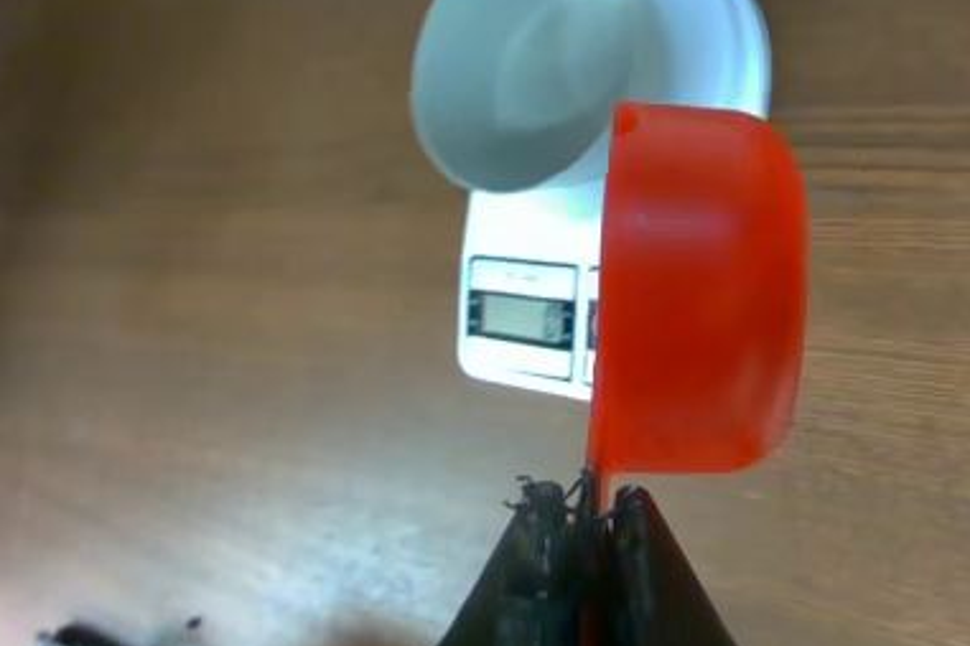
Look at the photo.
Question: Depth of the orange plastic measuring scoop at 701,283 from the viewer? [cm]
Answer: 9.4 centimeters

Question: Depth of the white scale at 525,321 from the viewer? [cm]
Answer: 40.7 centimeters

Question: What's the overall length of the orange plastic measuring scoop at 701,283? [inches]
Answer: 1.8 inches

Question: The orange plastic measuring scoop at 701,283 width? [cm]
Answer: 2.4 centimeters

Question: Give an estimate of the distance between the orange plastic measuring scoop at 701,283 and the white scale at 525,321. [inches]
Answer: 12.6 inches

